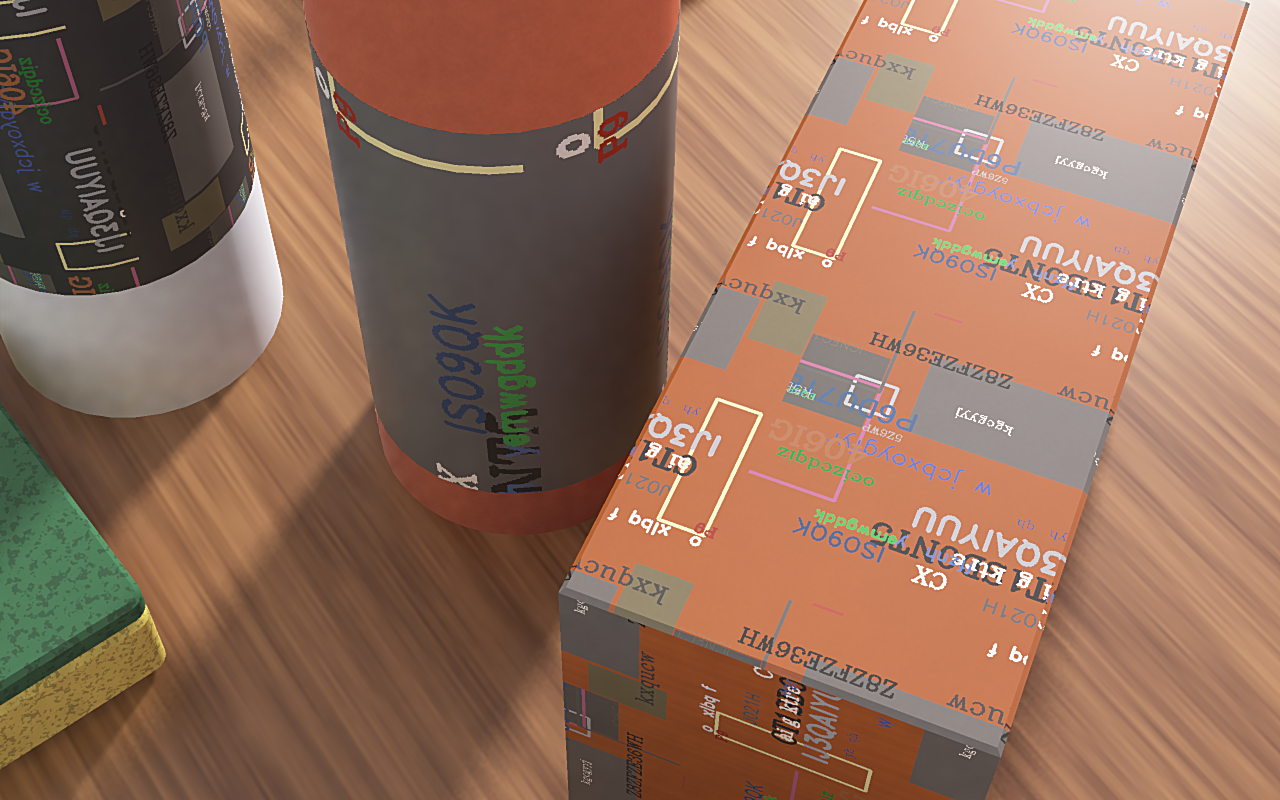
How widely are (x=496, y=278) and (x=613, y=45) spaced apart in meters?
0.05

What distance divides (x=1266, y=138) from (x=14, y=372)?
11.40 inches

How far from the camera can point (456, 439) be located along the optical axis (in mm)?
346

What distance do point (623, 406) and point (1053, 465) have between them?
0.11 m

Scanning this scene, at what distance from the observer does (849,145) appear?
0.992 feet

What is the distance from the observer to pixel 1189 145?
303mm

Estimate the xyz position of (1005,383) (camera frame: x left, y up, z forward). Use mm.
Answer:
(-54, 2, 274)

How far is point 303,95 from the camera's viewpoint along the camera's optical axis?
1.454 ft

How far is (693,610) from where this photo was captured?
251 millimetres

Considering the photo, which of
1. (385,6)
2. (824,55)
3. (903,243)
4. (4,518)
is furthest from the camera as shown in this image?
(824,55)

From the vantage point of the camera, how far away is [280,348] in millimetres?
398

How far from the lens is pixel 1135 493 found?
1.240 ft

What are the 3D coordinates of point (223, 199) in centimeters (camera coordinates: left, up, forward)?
(8.0, 3.9, 35.8)

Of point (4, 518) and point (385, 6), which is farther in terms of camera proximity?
point (4, 518)

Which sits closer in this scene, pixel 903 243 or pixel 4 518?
pixel 903 243

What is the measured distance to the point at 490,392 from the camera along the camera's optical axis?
0.33 m

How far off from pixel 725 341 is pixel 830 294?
0.02 meters

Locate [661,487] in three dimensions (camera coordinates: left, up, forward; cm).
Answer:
(-0.3, -1.2, 26.2)

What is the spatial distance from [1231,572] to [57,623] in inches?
8.81

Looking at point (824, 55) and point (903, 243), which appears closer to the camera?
point (903, 243)

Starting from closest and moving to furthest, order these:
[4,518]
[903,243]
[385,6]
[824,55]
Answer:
[385,6] < [903,243] < [4,518] < [824,55]

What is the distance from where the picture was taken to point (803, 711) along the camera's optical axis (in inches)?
9.88
